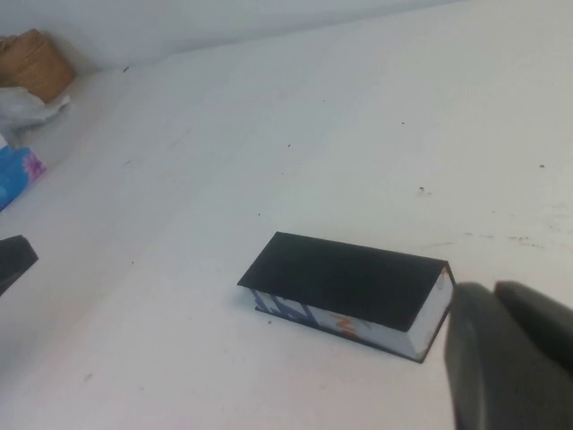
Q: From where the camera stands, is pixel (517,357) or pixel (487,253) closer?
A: pixel (517,357)
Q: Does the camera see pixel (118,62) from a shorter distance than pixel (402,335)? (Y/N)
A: N
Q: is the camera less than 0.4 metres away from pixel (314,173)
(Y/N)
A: N
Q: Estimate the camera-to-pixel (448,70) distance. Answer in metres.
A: 0.662
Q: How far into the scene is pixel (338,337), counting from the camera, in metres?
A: 0.429
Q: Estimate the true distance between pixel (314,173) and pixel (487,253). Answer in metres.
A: 0.238
